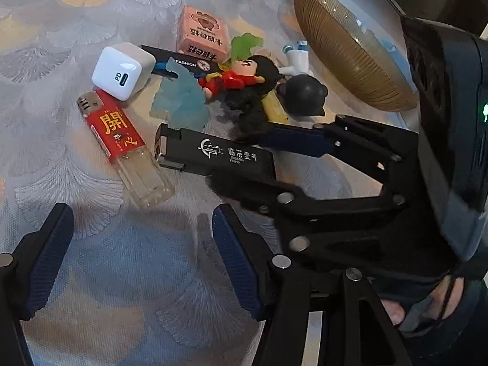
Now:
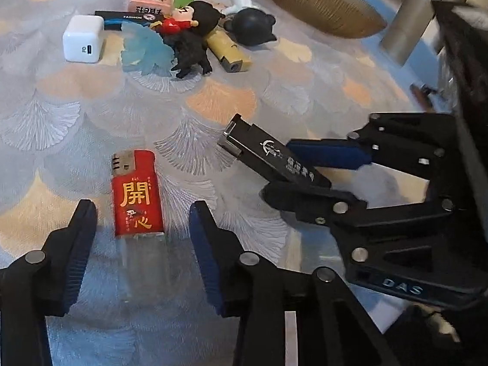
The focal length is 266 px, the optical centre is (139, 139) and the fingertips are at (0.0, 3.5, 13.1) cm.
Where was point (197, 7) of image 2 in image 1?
[259, 62]
